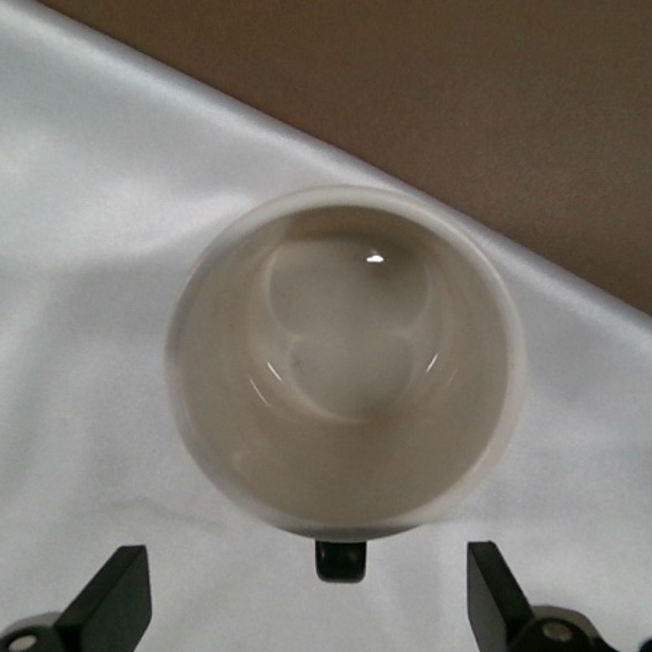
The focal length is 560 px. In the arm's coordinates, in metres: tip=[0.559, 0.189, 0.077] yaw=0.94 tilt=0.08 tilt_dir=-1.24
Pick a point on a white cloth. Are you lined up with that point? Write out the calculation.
White cloth: pixel (10, 289)
Where the gripper would land: (309, 550)
Gap right in the image ≈ -0.130 m
Gap up in the image ≈ 0.073 m
Image right, in the arm's axes = (cos(yaw), sin(yaw)) = (cos(0.94), sin(0.94)) = (0.590, 0.808)
Image up, in the arm's axes = (-sin(yaw), cos(yaw)) = (-0.808, 0.590)
Move = gap right × image right + gap up × image up = -0.130 × (0.590, 0.808) + 0.073 × (-0.808, 0.590) = (-0.136, -0.062) m
Goal = tip + move = (0.559, 0.189) + (-0.136, -0.062) = (0.423, 0.127) m
Distance to move = √((-0.136)² + (-0.062)²) = 0.149 m
Lined up (within 0.02 m)? 0.149 ≥ 0.02, so no
